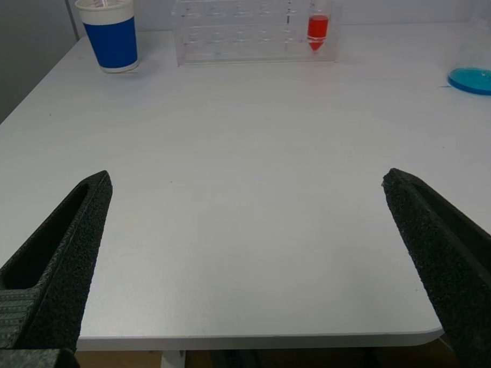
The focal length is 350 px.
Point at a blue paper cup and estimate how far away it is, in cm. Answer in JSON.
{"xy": [107, 16], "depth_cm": 45.6}
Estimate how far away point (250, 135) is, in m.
0.38
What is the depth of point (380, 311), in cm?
22.1
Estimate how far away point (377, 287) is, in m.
0.23
